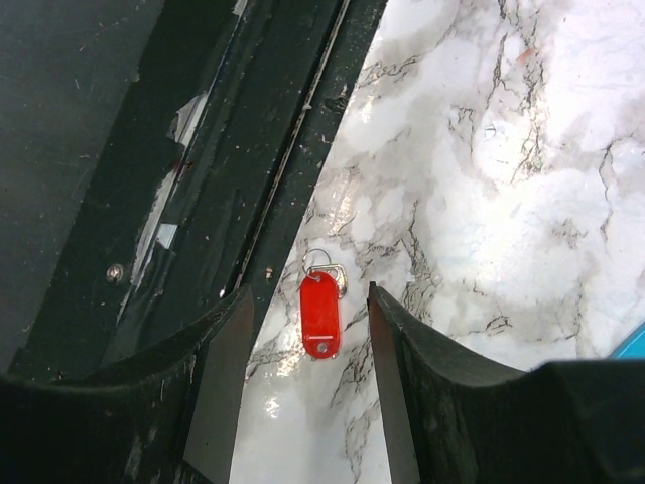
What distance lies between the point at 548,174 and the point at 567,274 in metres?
0.055

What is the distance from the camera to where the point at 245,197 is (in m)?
0.252

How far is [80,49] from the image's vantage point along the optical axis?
0.957ft

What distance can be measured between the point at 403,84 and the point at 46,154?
0.837ft

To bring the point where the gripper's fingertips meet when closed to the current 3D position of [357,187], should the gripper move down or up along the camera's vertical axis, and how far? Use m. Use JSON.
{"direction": "up", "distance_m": 0.054}

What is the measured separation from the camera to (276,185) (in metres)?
0.254

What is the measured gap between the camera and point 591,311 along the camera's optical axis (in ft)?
0.663

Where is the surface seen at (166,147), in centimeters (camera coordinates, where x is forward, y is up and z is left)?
(26.4, 6.5, 10.6)

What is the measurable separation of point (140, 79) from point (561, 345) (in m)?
0.312

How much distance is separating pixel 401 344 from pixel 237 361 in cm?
5.8

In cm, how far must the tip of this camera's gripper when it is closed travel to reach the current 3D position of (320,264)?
8.5

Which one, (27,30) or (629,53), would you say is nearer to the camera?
(629,53)

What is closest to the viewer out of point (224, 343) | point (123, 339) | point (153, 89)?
point (224, 343)

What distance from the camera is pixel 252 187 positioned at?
0.828ft

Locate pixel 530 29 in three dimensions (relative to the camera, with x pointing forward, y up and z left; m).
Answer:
(0.230, 0.126, -0.121)

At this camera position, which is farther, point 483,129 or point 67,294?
point 67,294

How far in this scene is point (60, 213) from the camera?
273mm

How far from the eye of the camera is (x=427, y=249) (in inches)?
8.78

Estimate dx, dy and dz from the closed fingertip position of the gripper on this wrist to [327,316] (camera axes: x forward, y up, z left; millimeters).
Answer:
(76, -21, -7)

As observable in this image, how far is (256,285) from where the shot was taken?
0.246 metres

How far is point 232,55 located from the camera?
0.265 metres

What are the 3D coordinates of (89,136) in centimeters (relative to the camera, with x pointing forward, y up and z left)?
(27.8, 7.6, 16.7)

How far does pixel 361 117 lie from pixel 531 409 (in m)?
0.224

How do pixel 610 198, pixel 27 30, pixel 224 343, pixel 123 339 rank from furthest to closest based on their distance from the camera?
pixel 27 30 > pixel 123 339 > pixel 610 198 > pixel 224 343

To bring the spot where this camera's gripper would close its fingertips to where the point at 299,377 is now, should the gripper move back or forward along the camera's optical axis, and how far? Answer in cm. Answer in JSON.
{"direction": "forward", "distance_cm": 7.8}

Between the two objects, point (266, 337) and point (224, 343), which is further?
point (266, 337)

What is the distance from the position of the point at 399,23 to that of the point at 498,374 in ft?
0.789
